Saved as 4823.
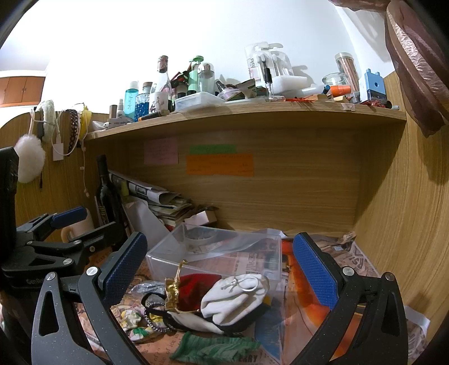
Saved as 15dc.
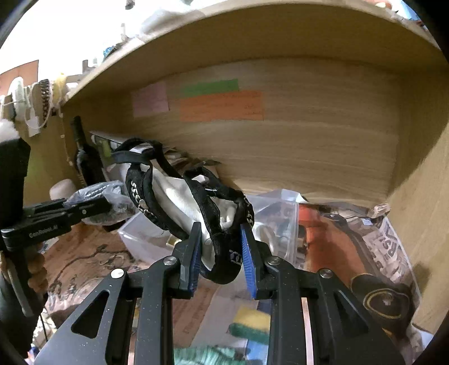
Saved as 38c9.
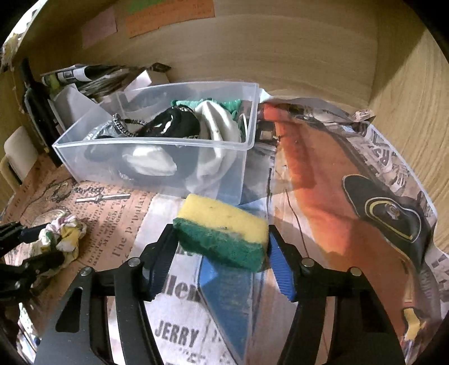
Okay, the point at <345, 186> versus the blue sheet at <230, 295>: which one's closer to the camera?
The blue sheet at <230, 295>.
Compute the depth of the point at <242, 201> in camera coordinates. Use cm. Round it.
16cm.
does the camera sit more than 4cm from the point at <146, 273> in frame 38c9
Yep.
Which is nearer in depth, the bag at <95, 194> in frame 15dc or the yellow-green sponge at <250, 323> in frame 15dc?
The yellow-green sponge.
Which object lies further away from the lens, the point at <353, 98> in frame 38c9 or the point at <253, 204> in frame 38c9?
The point at <353, 98> in frame 38c9.
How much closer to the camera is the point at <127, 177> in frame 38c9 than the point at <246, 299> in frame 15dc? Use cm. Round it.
3cm.
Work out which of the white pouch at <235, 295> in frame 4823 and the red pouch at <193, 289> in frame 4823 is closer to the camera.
The white pouch.
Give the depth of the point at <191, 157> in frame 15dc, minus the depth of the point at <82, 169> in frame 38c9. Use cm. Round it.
26cm.
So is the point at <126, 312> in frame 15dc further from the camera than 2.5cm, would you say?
Yep.
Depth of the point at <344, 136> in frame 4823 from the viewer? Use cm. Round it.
36cm.
